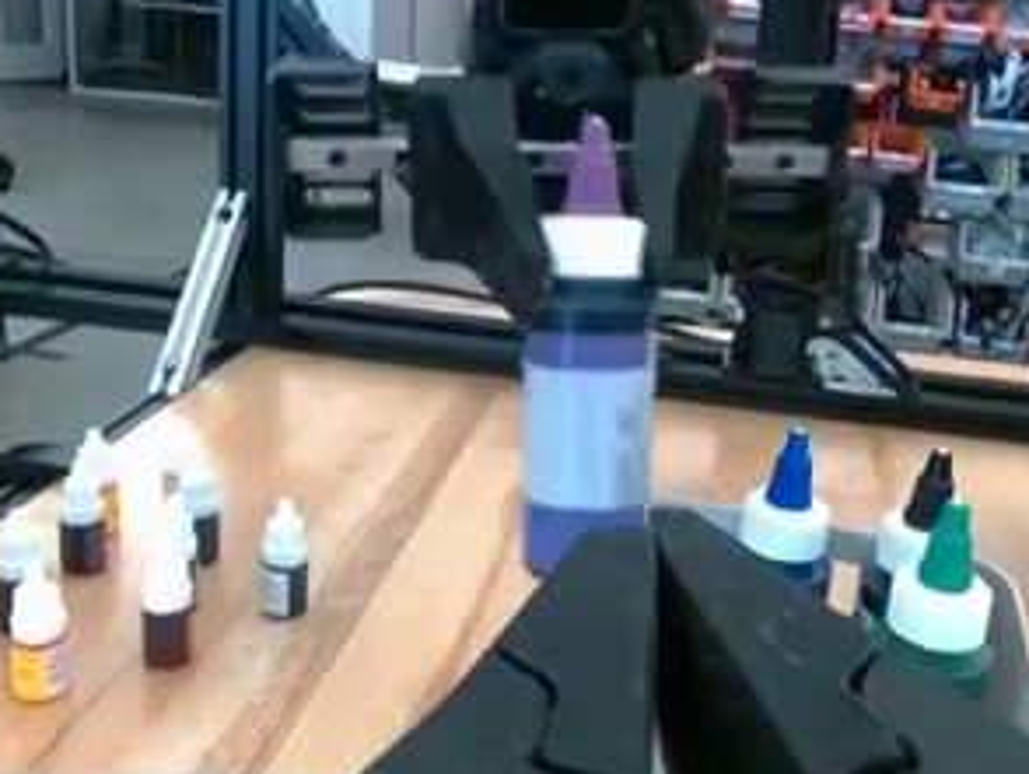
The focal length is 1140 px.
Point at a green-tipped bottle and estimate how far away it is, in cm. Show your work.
Location: (939, 597)
Edges: (891, 594), (992, 600)
Apparent size = sqrt((992 - 891)^2 + (600 - 594)^2) = 101 px
Real size ≈ 2.7 cm
Distance = focal length * real size / apparent size = 1140 * 2.7 / 101 = 30.5 cm
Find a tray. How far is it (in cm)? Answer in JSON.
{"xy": [1016, 677], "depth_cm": 32.9}
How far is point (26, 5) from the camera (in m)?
4.690
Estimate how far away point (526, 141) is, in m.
0.348
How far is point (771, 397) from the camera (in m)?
0.742
